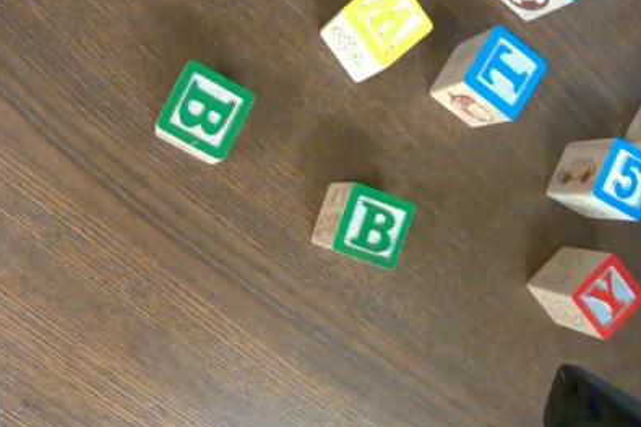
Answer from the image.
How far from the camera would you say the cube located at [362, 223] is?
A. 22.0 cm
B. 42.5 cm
A
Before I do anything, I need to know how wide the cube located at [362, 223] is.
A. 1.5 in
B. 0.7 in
A
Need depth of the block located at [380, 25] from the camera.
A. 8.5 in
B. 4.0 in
A
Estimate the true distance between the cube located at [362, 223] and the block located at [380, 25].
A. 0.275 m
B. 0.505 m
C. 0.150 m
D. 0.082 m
D
